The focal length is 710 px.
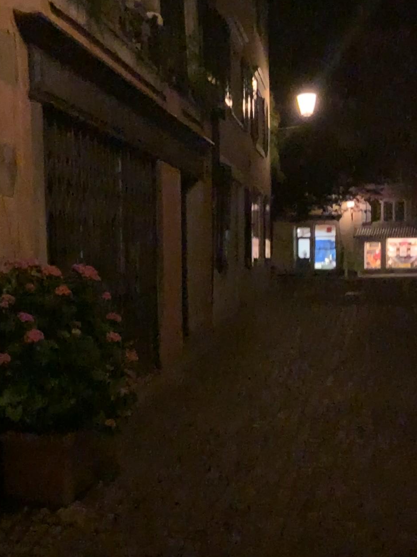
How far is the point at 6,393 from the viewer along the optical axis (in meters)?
3.56

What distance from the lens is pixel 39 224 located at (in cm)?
441

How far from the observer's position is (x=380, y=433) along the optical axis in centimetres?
488

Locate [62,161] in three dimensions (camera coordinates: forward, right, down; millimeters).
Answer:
(4789, -986, -793)

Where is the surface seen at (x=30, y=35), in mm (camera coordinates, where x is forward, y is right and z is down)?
(4237, -1068, -1452)

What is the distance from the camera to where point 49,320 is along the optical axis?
3.84 meters

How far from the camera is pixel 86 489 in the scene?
394 cm

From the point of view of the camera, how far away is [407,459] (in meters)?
4.32

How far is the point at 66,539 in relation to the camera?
337cm

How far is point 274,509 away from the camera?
3698 mm

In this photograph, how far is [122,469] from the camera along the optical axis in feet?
14.1
